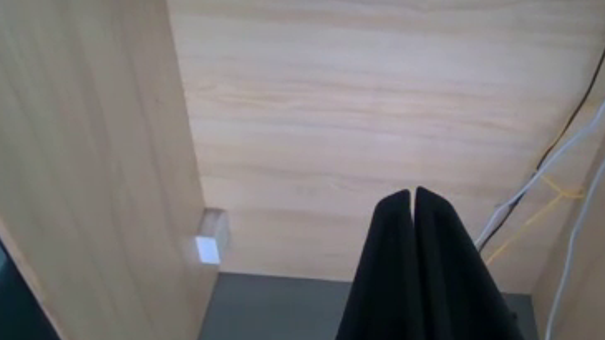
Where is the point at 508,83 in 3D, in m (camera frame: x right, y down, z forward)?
(0.340, -0.141, 0.896)

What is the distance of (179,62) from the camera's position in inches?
37.76

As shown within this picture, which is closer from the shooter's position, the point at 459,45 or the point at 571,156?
the point at 459,45

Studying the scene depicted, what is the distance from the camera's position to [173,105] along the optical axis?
3.124 ft

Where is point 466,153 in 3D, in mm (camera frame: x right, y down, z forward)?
(302, -29, 995)

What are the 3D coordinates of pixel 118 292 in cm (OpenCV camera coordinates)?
(-25.2, 17.3, 79.3)

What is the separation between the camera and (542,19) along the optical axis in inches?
32.39

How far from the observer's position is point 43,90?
611mm

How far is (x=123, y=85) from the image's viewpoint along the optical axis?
2.542 feet

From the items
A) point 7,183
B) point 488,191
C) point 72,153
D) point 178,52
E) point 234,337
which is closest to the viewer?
point 7,183

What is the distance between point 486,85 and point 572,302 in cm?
44.1

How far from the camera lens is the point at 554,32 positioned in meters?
0.833

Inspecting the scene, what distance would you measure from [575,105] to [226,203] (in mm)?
688

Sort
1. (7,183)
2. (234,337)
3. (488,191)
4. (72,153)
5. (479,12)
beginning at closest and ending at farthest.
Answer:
(7,183) → (72,153) → (479,12) → (488,191) → (234,337)

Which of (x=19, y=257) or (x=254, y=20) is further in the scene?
(x=254, y=20)

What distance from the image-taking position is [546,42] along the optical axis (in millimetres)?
844

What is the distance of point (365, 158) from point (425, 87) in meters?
0.184

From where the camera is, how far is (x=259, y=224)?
118.3 cm

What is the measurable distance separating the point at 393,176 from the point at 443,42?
0.285 m

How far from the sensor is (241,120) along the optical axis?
3.334ft

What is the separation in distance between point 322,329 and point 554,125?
627mm

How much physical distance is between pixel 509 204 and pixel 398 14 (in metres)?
0.440

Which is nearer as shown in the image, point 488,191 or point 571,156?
point 571,156
